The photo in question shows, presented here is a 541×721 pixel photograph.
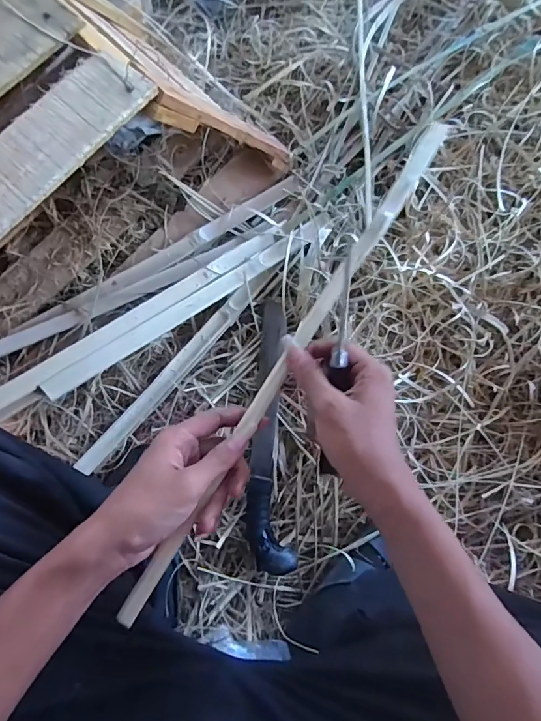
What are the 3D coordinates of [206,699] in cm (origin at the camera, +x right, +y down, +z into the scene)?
(-5.4, 28.6, 37.5)

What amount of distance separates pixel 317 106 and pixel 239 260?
12.68 inches

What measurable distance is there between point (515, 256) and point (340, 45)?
17.60 inches

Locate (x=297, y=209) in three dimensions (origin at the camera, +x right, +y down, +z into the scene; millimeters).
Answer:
(43, -239, 705)

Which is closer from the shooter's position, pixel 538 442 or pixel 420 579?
pixel 420 579

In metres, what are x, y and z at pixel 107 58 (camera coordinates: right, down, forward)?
(-0.153, -0.282, 0.416)

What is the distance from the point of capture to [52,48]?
0.429m

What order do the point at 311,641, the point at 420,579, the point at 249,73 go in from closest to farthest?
the point at 420,579
the point at 311,641
the point at 249,73

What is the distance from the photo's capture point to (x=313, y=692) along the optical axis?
1.263 feet

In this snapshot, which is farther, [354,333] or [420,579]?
[354,333]

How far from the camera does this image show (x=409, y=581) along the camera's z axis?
313 millimetres

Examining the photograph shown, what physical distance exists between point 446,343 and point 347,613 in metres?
0.387

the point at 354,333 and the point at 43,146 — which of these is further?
the point at 354,333

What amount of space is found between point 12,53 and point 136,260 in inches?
11.74

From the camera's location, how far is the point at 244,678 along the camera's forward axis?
38.7 cm

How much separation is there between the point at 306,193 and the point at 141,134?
282 mm

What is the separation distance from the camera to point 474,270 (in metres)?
0.628

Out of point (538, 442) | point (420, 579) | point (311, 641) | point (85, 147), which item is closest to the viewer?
point (420, 579)

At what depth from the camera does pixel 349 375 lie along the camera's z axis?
353mm

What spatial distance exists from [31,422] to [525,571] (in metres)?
0.703

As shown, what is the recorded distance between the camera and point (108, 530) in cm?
29.9

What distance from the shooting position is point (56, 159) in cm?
39.5

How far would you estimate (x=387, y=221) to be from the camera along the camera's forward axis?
1.219 ft
